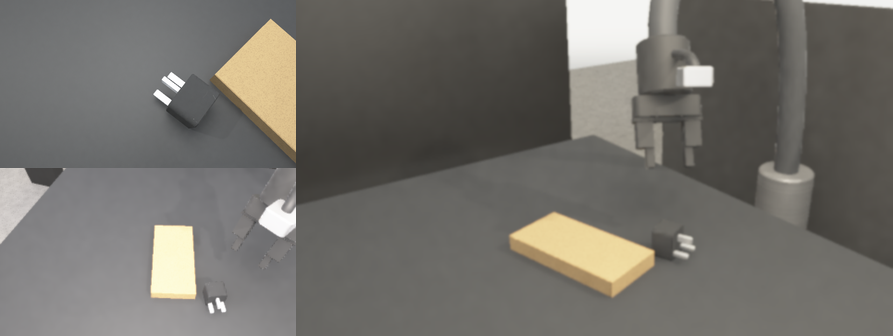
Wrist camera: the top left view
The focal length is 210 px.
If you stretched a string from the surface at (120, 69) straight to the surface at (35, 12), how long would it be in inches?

~4 inches

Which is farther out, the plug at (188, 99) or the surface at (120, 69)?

the surface at (120, 69)

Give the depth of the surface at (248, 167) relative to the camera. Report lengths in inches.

~8 inches

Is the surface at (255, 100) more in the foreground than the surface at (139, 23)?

yes

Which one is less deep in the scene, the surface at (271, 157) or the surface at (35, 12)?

the surface at (271, 157)

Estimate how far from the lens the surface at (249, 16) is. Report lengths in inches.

~9 inches

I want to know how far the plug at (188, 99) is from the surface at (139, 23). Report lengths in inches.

~4 inches

